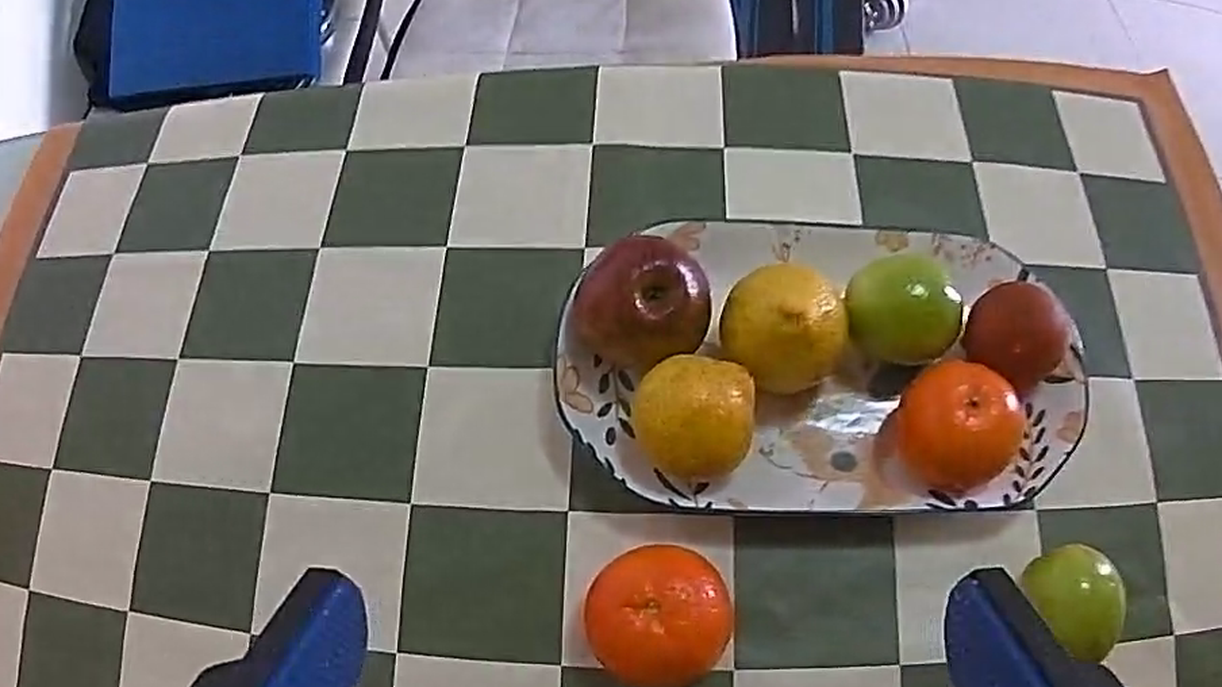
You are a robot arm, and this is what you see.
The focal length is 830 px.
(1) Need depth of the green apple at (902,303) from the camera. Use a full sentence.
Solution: By my estimate, the green apple at (902,303) is 38.4 centimetres from the camera.
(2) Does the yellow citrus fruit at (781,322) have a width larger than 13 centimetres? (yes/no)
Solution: no
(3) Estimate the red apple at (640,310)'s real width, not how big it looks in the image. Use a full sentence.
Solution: The red apple at (640,310) is roughly 6.2 centimetres across.
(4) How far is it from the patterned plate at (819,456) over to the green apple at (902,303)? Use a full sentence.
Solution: The estimated distance from the green apple at (902,303) to the patterned plate at (819,456) is 8.5 centimetres.
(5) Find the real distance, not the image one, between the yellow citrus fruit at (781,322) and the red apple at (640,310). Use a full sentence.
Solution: The actual distance between the yellow citrus fruit at (781,322) and the red apple at (640,310) is close to 6.3 centimetres.
